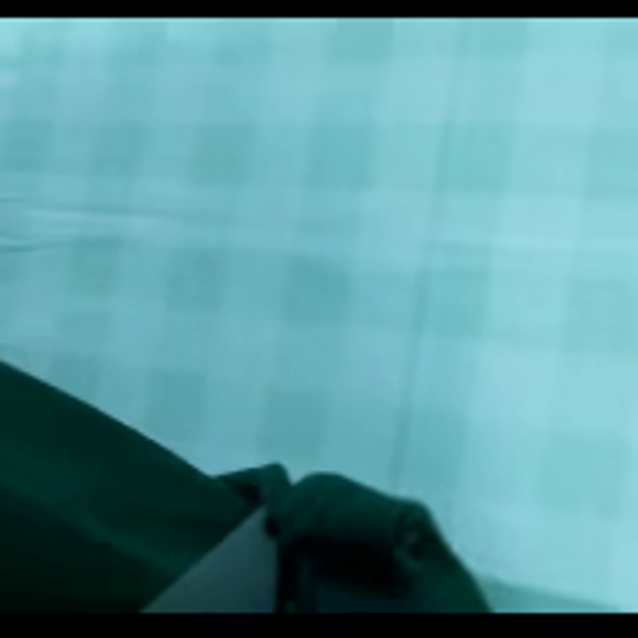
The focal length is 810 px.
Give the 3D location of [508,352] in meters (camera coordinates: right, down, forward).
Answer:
(0.102, 0.018, 0.441)

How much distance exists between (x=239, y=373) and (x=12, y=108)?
0.818 feet

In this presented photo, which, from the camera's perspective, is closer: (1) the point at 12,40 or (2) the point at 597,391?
(2) the point at 597,391

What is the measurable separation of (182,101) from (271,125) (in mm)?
65

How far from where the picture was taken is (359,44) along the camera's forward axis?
0.50m

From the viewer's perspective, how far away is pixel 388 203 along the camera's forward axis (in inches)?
18.80

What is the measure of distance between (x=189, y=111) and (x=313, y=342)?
0.17 m

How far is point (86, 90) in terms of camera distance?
546 mm

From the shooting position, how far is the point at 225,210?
1.665 ft

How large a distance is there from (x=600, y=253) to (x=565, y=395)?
7.7 cm

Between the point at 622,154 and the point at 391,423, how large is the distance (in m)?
0.19

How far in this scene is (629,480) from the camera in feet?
1.34

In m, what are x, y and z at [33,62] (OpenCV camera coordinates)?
(-0.199, -0.179, 0.570)

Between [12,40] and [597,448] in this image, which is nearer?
[597,448]

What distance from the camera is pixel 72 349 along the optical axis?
1.691 ft

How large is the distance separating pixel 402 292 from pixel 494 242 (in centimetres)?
5.7

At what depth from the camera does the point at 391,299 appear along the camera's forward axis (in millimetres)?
467

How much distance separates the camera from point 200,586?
13.8cm

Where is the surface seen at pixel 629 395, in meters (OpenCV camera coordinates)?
(0.156, 0.039, 0.416)

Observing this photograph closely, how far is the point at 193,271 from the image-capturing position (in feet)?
1.67
